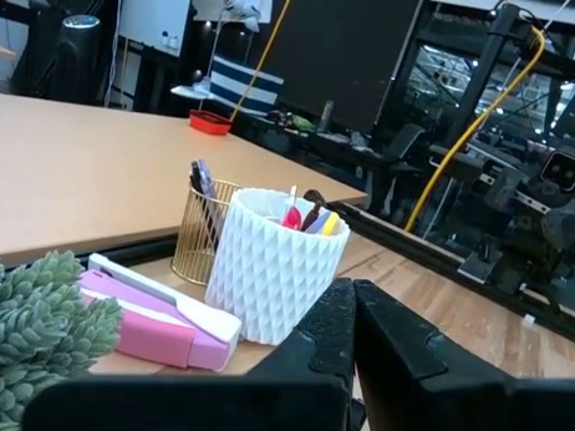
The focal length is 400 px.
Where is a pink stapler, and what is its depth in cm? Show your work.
Pixel: (181, 334)
Edge pixels: (137, 356), (168, 288)
Size in the image = sqrt((168 - 137)^2 + (356 - 288)^2) = 75 px
Real size ≈ 6.4 cm
Depth = focal length * real size / size in the image = 400 * 6.4 / 75 = 34.1 cm
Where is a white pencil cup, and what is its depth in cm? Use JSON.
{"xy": [274, 268], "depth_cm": 35.2}
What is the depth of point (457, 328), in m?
0.556
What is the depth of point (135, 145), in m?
0.922
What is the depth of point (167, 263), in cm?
47.2
